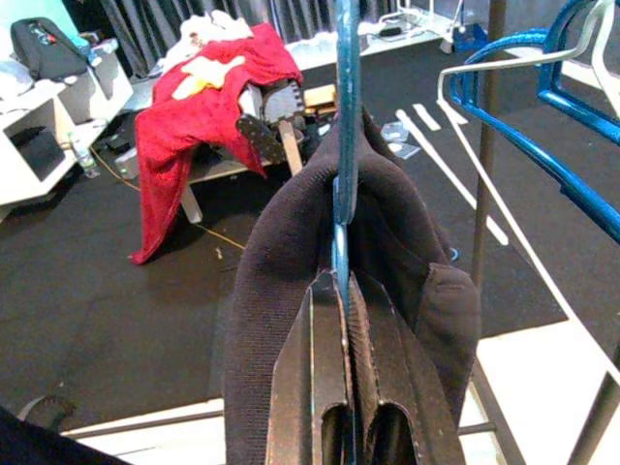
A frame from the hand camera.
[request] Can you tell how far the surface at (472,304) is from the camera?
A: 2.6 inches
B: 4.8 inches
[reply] B: 4.8 inches
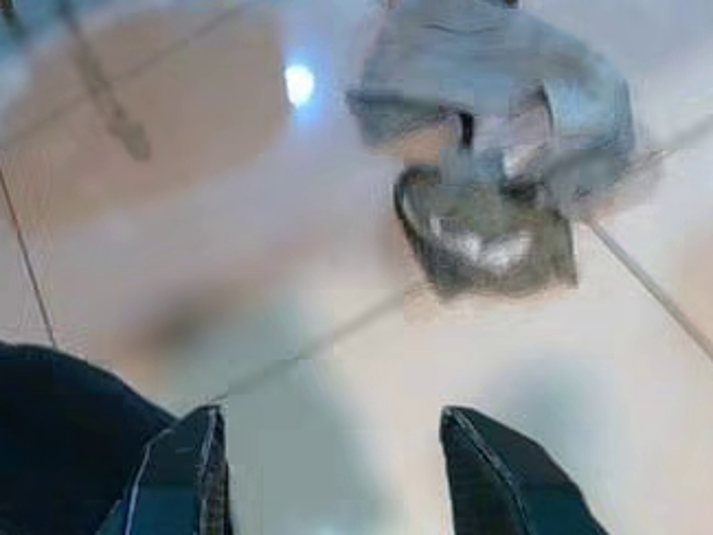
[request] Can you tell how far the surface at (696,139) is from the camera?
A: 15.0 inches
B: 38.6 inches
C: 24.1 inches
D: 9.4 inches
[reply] B: 38.6 inches
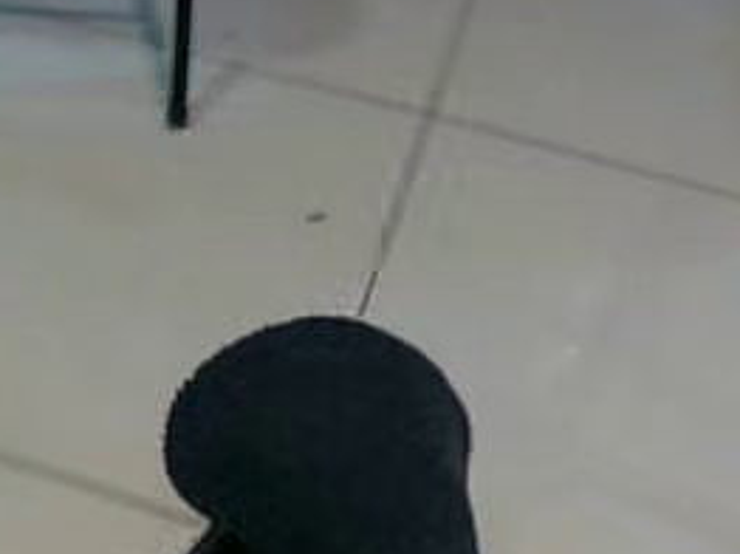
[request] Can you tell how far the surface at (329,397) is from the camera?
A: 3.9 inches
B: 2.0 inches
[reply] A: 3.9 inches
